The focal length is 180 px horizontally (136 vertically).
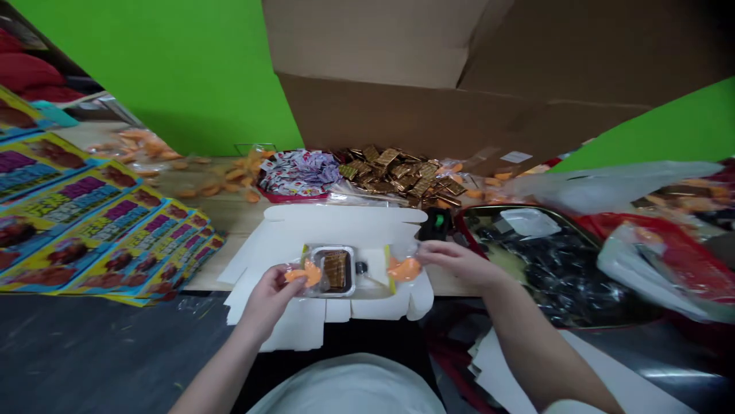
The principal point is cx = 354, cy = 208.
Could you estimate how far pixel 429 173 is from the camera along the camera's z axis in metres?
0.635

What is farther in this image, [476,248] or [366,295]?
[476,248]

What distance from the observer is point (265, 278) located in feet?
0.937

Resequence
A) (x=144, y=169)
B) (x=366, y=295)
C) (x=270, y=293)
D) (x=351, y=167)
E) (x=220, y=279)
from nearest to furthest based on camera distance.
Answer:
1. (x=270, y=293)
2. (x=366, y=295)
3. (x=220, y=279)
4. (x=351, y=167)
5. (x=144, y=169)

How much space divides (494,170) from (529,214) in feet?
0.829

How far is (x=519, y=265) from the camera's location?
1.547ft

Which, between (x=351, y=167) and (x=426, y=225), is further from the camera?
(x=351, y=167)

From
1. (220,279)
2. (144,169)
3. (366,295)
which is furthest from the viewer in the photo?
(144,169)

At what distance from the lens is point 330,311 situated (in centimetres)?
36.6

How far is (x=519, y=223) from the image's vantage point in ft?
1.711

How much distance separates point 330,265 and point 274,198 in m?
0.345

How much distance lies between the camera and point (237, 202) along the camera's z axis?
0.571 m

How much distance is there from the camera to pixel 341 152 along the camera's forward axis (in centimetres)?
67.1

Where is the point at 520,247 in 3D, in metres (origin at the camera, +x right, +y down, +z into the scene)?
(0.446, 0.138, 0.489)

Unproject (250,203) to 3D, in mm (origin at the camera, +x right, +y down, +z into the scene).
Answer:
(-327, -19, 571)

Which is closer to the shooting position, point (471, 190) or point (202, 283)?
point (202, 283)

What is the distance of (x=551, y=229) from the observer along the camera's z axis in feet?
1.596

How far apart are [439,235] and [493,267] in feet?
0.715

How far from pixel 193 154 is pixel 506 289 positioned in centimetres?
105.8

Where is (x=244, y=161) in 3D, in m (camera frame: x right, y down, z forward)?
(-0.420, -0.238, 0.690)

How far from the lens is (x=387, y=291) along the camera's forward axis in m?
0.387

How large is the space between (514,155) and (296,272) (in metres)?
0.773

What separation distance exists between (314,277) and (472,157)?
27.26 inches
